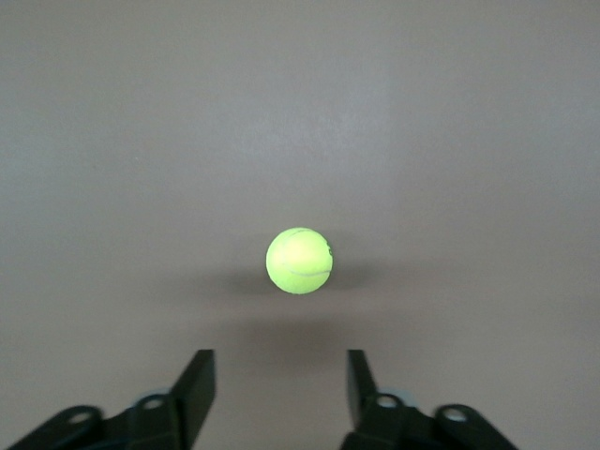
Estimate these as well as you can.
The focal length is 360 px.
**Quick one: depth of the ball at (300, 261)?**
35.5 centimeters.

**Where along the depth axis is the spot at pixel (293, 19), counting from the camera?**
37.0 centimeters.

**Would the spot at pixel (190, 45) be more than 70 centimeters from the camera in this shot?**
No.

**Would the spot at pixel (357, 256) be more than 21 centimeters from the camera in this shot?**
Yes.

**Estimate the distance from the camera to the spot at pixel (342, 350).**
40.1 centimeters.

